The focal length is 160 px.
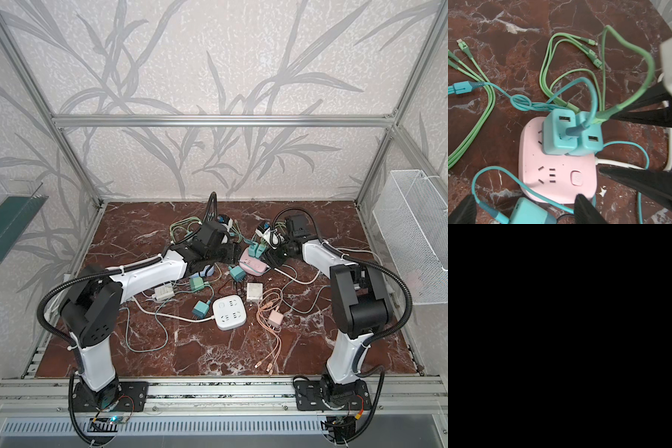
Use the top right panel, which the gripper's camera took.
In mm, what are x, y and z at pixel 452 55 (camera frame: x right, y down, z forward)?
(-159, -80, 210)

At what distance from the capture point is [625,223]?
248mm

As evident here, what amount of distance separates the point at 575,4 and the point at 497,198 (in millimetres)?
400

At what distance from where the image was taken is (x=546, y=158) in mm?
196

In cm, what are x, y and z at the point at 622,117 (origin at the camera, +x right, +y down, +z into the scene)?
(7.1, 0.6, 20.8)

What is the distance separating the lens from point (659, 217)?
27.5 cm

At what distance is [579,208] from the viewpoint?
0.288 feet

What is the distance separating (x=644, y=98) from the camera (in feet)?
0.580

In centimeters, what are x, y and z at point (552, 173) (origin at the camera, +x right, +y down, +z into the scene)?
(-1.0, 6.9, 19.4)

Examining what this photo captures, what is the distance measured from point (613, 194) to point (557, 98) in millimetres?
156

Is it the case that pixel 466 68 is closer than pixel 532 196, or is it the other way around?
pixel 532 196

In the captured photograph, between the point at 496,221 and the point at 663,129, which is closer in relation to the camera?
the point at 496,221

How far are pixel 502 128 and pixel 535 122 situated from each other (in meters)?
0.049

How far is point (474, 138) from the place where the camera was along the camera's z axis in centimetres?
19.3

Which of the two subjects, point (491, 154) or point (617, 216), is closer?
point (491, 154)

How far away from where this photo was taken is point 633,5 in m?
0.475

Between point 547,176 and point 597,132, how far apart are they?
0.074 meters

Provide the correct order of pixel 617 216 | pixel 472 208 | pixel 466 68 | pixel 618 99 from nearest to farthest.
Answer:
pixel 472 208 → pixel 466 68 → pixel 617 216 → pixel 618 99

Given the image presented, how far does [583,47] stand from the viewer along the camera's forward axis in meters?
0.330

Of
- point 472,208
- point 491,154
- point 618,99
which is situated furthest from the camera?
point 618,99

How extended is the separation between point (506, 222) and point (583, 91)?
0.222 meters

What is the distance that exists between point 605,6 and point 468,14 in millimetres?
326

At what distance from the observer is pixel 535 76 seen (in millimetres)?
268
